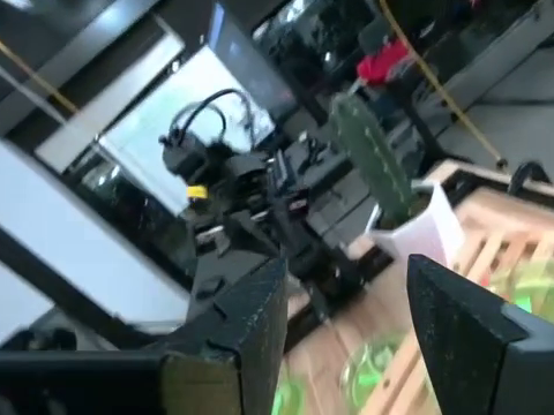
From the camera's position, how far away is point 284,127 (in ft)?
10.962

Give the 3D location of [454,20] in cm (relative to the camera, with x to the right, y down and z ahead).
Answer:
(113.6, -120.3, 228.3)

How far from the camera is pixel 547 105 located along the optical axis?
247.4 cm

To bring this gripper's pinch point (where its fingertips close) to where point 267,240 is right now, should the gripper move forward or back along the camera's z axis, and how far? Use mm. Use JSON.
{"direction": "forward", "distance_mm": 440}

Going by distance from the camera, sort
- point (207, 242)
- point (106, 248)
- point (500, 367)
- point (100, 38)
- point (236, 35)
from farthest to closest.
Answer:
point (106, 248), point (100, 38), point (236, 35), point (207, 242), point (500, 367)

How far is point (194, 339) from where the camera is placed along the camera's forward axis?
0.202 feet

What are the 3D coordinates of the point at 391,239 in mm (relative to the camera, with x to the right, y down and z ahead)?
(183, 50, 578)

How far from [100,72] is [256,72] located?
2.791 meters

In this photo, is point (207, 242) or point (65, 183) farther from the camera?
point (65, 183)

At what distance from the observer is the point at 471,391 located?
0.067 meters

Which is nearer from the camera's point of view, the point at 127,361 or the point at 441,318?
the point at 127,361

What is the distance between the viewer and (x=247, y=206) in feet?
1.829

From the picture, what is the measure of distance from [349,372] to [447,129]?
321.0 centimetres

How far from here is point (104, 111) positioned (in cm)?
350.7

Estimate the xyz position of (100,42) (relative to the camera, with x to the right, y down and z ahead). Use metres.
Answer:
(-1.482, -1.406, 3.306)

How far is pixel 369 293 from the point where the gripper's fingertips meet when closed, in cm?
67.9

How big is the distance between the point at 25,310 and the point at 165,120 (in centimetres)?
183.6

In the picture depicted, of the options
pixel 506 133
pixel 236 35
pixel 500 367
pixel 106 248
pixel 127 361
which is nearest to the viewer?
pixel 127 361

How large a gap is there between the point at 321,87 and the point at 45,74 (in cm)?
240.5

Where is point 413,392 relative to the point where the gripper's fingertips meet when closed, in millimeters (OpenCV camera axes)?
(97, 141, 202)

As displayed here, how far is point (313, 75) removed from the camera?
3.578 meters

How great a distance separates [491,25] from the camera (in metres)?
3.420

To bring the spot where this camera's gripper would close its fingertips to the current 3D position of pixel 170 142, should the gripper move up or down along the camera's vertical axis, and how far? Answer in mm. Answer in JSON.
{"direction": "up", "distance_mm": 116}

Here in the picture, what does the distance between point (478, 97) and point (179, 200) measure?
302.0 centimetres

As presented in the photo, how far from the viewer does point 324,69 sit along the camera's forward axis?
354.3cm

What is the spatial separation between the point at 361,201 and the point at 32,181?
9.713 feet
